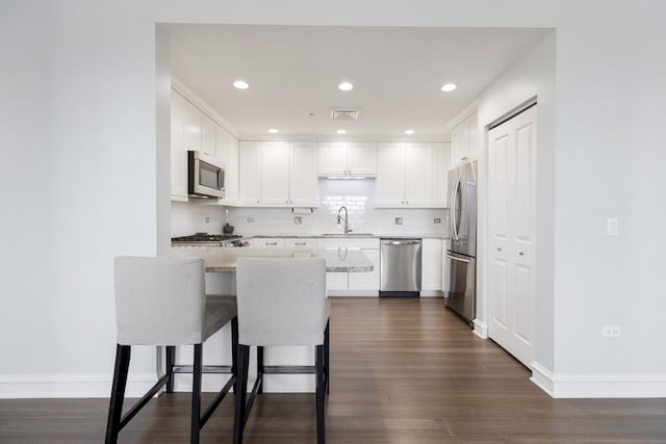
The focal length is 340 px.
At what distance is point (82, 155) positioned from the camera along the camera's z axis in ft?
7.10

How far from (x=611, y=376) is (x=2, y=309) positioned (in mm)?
3945

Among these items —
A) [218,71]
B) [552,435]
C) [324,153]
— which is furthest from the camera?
[324,153]

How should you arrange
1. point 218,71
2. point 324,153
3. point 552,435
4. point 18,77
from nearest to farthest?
point 552,435 → point 18,77 → point 218,71 → point 324,153

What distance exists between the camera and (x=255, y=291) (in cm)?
159

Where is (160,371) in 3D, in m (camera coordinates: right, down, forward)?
(-1.14, 0.99, 2.24)

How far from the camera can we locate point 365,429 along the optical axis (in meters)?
1.84

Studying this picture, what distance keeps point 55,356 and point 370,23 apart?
297 cm

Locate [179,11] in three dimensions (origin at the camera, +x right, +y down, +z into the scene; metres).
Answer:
(-0.99, -1.35, 2.18)

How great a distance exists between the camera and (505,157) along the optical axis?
291 centimetres

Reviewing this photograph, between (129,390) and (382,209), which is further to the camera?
(382,209)

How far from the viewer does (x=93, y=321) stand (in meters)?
2.18

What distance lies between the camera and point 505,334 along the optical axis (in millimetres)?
2930

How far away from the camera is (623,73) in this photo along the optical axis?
220cm

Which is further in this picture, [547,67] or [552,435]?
[547,67]

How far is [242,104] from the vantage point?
3.76 metres

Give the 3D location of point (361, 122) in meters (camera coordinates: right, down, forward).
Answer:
(0.38, -1.31, 4.45)

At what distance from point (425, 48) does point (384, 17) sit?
44 centimetres

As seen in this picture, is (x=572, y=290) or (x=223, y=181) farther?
(x=223, y=181)

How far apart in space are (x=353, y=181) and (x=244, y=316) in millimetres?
4156

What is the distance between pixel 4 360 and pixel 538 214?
367 cm

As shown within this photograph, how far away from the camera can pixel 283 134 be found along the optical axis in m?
5.18

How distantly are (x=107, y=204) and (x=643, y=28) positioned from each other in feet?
12.0
